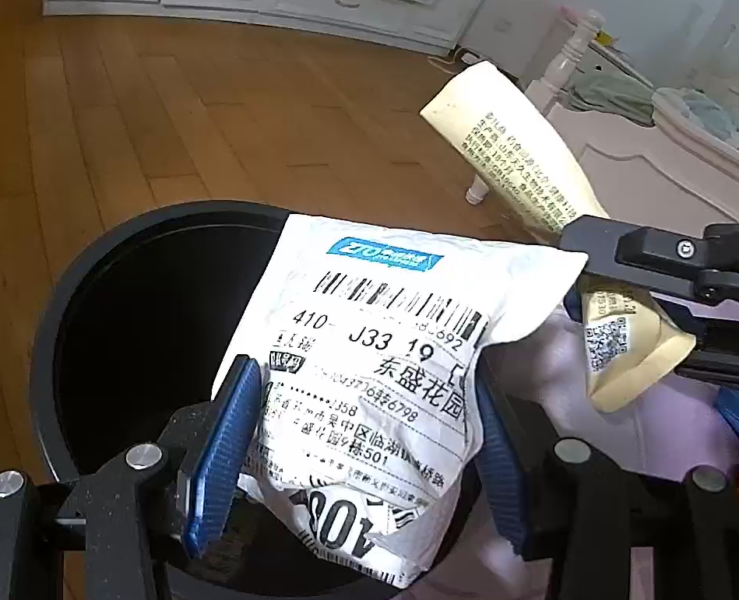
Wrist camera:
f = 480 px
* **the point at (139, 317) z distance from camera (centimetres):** 33.0
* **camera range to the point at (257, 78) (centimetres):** 141.5
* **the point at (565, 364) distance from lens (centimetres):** 20.4
